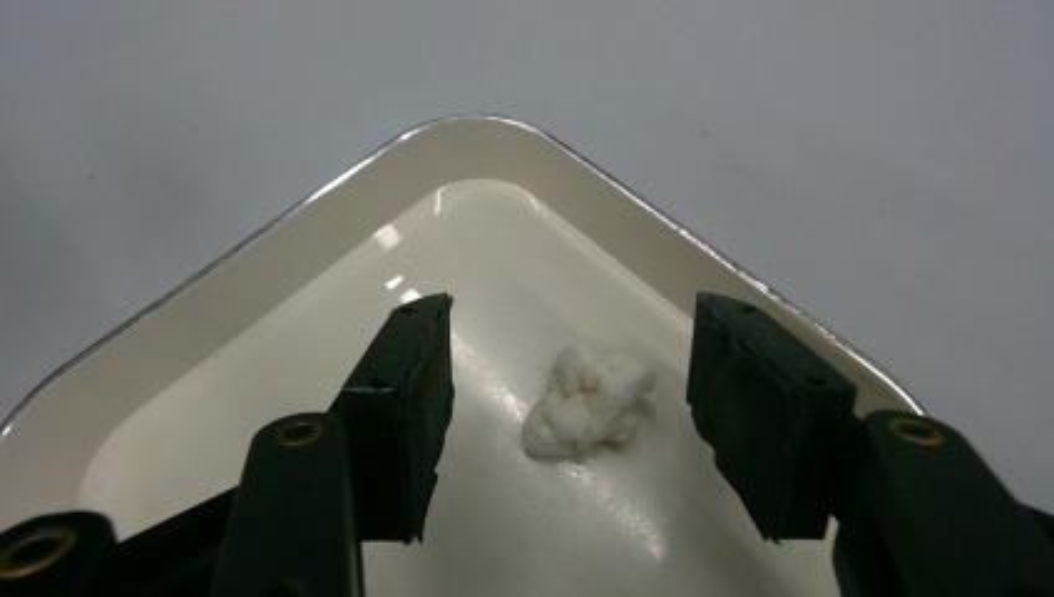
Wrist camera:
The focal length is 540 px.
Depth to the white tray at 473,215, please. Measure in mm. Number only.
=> 152
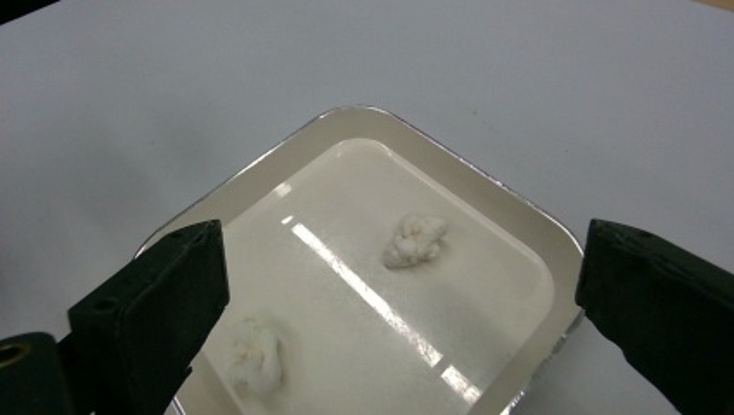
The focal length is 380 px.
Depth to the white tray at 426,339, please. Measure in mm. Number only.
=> 146
